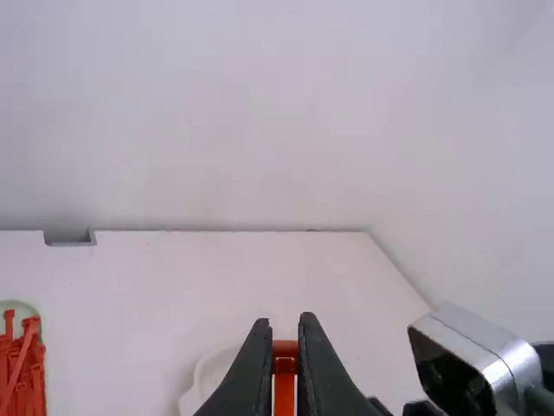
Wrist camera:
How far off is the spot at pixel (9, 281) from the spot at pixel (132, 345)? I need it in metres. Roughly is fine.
Roughly 0.17 m in a straight line.
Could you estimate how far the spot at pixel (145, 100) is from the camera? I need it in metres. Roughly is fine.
0.45 m from the camera.
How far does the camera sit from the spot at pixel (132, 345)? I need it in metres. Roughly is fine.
0.42 m from the camera.
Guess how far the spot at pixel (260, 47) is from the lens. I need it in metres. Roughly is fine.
Roughly 0.49 m.
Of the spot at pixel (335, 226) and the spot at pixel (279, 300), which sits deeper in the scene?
The spot at pixel (335, 226).
